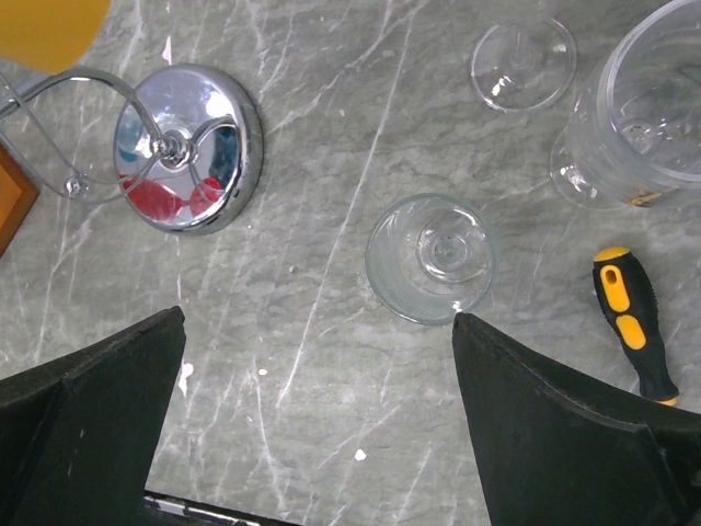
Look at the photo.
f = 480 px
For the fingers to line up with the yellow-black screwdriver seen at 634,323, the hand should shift seven inches to the right.
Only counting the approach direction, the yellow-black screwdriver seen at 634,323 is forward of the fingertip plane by three inches.
